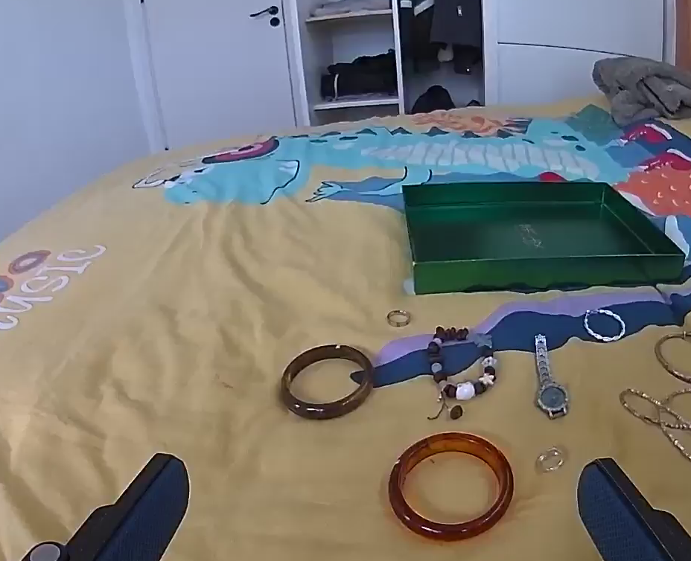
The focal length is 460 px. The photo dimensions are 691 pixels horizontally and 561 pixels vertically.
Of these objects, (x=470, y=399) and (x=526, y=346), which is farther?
(x=526, y=346)

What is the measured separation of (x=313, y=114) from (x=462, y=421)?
5.581 ft

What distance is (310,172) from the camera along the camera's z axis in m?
0.820

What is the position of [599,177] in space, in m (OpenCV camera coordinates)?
(0.414, -0.180, 0.662)

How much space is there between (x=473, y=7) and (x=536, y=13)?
23.7cm

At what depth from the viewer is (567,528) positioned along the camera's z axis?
21.2 cm

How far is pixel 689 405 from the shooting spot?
0.863 feet

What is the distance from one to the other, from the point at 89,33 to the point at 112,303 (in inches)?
88.44

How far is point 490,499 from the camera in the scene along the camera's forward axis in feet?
0.797

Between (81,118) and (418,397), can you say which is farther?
(81,118)

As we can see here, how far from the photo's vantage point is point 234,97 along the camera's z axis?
2333mm

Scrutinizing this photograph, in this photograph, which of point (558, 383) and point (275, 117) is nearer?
point (558, 383)

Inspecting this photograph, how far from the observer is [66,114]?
1.872 metres

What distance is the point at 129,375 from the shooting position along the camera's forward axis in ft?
1.235

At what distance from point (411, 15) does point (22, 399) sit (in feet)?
5.821

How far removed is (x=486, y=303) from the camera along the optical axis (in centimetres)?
40.8

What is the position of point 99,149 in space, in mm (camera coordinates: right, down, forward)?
(-1321, -723, 2138)
